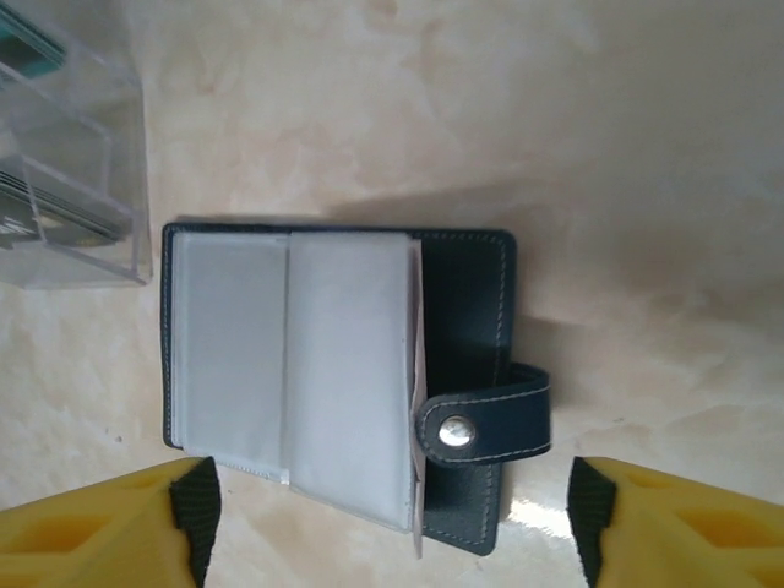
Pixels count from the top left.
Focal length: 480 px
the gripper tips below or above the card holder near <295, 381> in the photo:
Below.
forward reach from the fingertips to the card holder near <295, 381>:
8.1 cm.
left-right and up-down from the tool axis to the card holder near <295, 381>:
3.6 cm left / 3.4 cm down.
